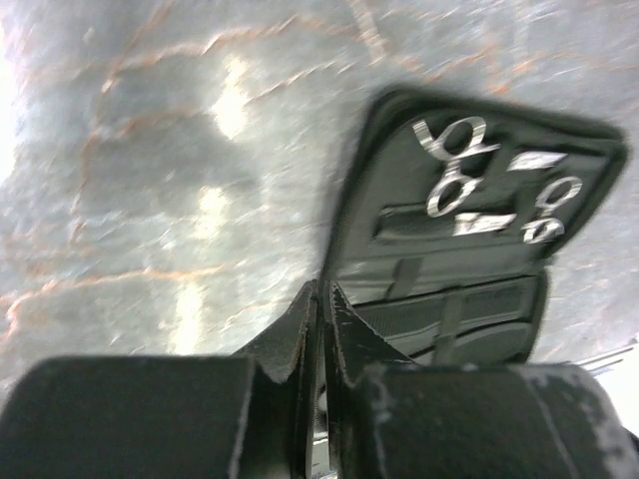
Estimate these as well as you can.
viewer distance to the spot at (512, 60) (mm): 195
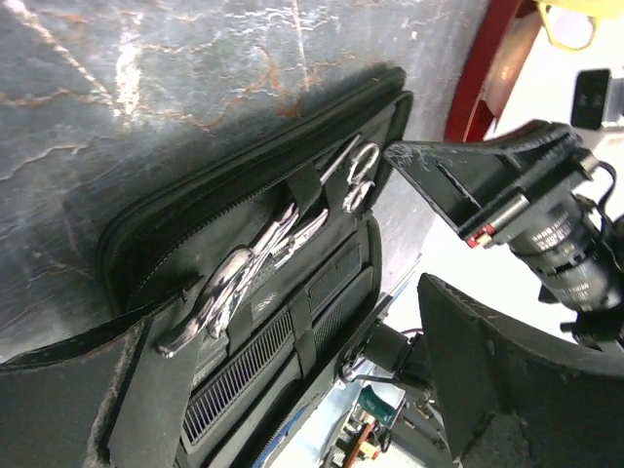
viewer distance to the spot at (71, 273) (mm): 110
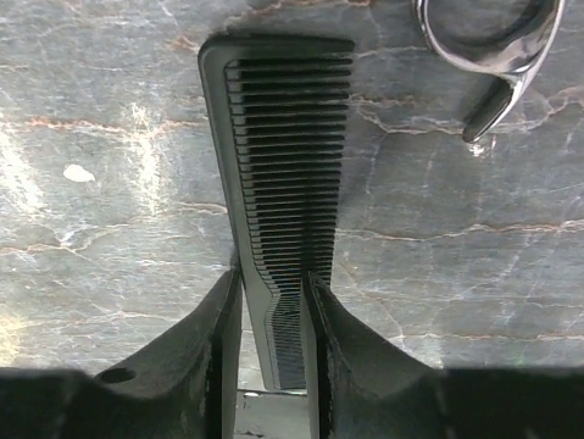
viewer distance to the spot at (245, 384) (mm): 232
